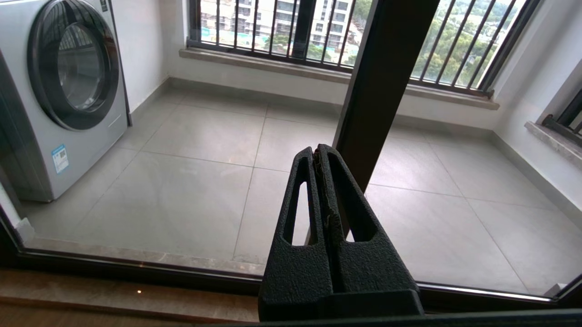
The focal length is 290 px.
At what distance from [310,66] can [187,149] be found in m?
1.18

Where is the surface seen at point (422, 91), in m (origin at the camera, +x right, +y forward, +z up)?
(0.989, 2.175, 0.553)

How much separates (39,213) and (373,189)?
4.796 ft

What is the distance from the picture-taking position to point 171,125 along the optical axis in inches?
64.74

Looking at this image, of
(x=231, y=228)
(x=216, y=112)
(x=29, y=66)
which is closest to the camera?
(x=29, y=66)

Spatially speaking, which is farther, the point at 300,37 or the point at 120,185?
the point at 300,37

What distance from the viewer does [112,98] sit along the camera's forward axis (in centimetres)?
126.6

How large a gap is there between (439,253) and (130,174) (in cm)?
143.1

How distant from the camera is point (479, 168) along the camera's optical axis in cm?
186.8

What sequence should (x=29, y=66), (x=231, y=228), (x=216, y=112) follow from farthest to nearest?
1. (x=216, y=112)
2. (x=231, y=228)
3. (x=29, y=66)

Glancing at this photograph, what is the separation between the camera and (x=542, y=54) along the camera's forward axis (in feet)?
6.59

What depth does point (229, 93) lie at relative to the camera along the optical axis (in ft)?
6.64

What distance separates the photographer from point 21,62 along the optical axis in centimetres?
83.8

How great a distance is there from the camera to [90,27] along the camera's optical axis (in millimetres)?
1071

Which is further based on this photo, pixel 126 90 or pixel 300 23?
pixel 300 23

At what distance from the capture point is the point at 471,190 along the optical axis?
168.2cm

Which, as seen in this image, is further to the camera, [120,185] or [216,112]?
[216,112]

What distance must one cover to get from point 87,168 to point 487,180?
7.086 ft

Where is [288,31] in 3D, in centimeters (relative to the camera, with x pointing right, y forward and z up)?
(-1.6, 206.9, 95.9)

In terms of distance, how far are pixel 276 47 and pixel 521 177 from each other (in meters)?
1.90

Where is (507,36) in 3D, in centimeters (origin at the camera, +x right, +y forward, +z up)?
(157.8, 208.3, 93.8)

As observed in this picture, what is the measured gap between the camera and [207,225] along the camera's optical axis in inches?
46.61

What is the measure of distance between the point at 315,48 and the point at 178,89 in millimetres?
1013
